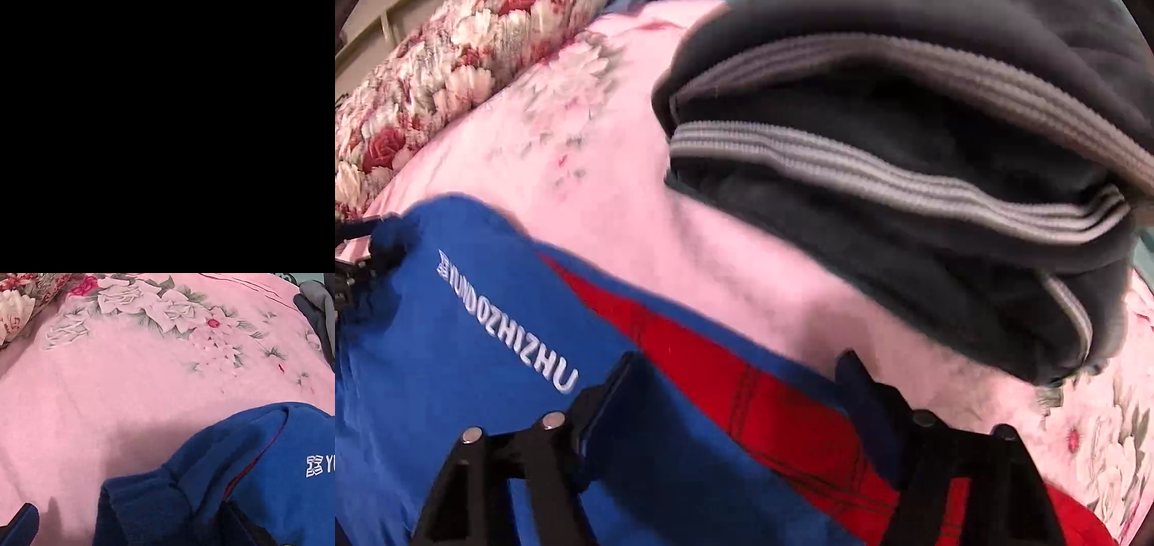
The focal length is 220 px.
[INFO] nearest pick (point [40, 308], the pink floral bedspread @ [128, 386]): the pink floral bedspread @ [128, 386]
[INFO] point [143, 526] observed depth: 8.1 centimetres
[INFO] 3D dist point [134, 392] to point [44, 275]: 20.7 centimetres
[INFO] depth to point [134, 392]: 16.4 centimetres
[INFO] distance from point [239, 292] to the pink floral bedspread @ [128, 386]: 25.4 centimetres
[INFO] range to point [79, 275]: 30.4 centimetres
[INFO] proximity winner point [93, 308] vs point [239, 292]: point [93, 308]
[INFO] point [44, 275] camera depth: 20.8 centimetres
